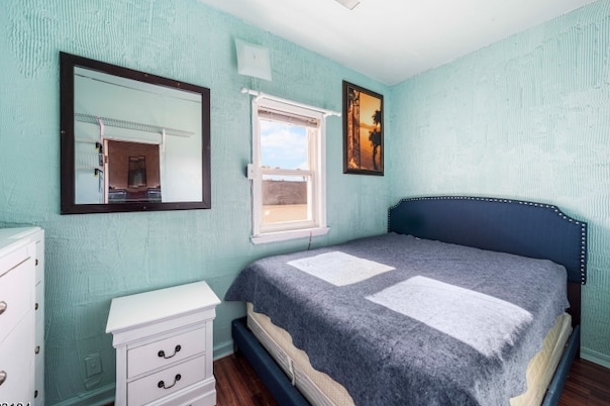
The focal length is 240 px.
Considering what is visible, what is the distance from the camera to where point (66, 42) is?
4.42 ft

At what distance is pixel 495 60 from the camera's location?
231cm

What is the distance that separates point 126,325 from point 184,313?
0.86 feet

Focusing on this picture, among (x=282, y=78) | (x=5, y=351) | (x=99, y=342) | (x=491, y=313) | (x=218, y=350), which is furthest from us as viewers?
(x=282, y=78)

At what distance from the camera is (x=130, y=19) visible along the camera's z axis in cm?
152

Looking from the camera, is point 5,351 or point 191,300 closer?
point 5,351

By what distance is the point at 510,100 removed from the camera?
2.23 m

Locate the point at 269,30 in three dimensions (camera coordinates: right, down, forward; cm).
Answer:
(-32, -151, 210)

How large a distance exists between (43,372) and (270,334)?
1.20 metres

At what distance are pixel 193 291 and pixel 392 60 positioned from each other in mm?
2865

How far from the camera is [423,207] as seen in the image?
2.81 m

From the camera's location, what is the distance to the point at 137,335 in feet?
4.02

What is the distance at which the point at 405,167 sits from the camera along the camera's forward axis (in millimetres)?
3065

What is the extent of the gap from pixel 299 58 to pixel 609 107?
241 centimetres

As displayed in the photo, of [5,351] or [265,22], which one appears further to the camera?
[265,22]

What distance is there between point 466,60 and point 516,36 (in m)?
0.40

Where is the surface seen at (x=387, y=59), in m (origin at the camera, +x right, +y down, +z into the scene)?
(0.86, -1.52, 2.56)

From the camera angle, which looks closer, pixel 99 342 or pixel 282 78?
pixel 99 342

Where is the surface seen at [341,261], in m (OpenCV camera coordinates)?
(0.28, 0.45, 1.91)

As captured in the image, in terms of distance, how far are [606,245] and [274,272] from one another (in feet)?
7.93

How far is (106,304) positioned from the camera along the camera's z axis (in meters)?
1.47

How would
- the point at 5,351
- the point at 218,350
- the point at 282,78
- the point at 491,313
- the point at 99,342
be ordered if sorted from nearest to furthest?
1. the point at 5,351
2. the point at 491,313
3. the point at 99,342
4. the point at 218,350
5. the point at 282,78

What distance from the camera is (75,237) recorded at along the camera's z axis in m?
1.38
